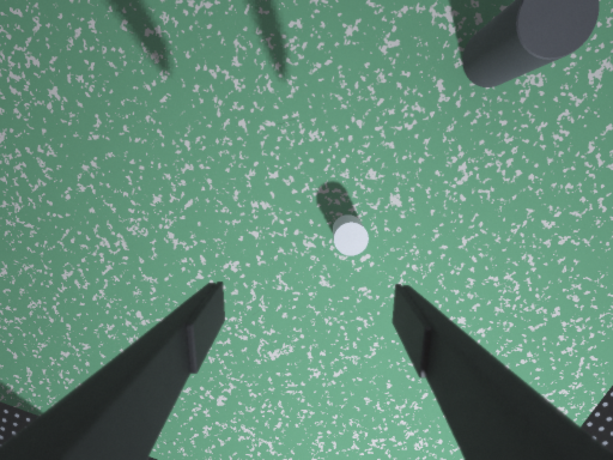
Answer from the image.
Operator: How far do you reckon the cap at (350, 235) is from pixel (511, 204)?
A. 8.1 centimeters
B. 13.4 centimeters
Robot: B
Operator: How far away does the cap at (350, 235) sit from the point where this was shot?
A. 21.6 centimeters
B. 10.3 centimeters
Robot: A
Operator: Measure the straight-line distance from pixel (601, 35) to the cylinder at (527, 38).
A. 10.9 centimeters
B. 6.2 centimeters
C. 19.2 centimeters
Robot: A
